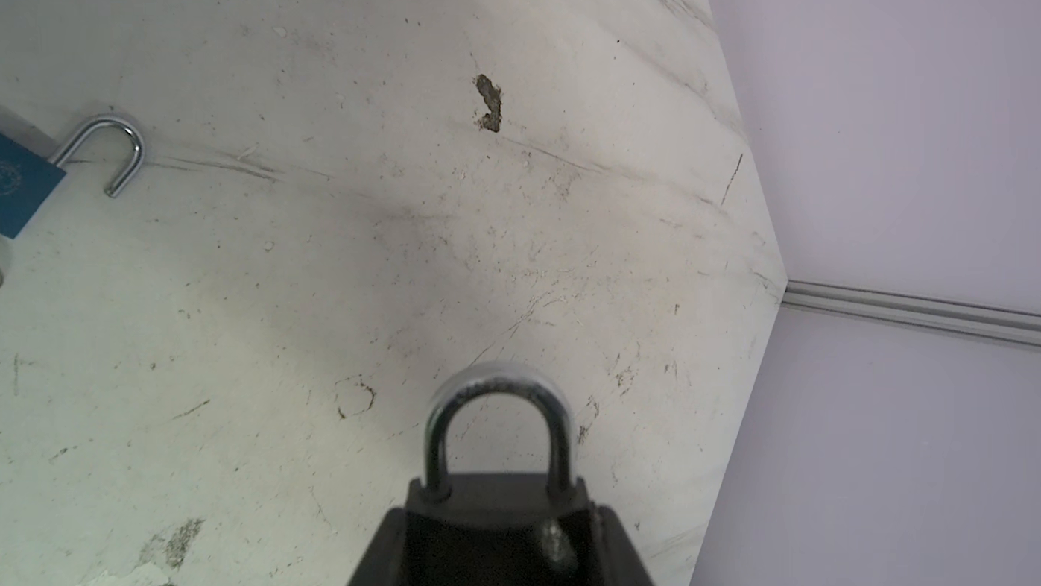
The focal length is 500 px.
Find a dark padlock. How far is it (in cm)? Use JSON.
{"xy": [497, 529], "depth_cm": 8.1}
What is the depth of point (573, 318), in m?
0.378
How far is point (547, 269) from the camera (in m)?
0.349
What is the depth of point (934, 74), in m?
0.449
